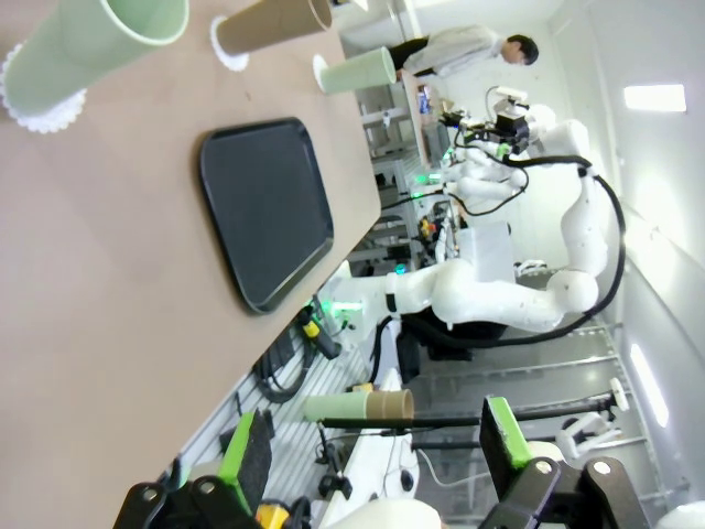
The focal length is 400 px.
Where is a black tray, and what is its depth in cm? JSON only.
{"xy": [260, 175], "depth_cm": 59.4}
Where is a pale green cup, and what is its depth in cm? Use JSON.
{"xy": [368, 71], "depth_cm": 82.6}
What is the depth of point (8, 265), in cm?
23.0
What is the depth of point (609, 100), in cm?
321.2
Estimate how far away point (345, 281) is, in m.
1.11
